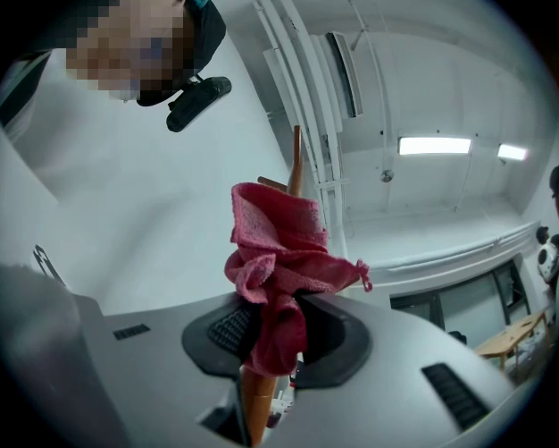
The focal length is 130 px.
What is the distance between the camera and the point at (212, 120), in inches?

Looks like 17.7 in.

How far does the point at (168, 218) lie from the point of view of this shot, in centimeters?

Depth: 29.0 cm.

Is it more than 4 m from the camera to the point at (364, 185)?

No.

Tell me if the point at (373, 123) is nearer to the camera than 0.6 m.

No.

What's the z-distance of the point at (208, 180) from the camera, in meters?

The camera is 0.430 m from the point at (208, 180).

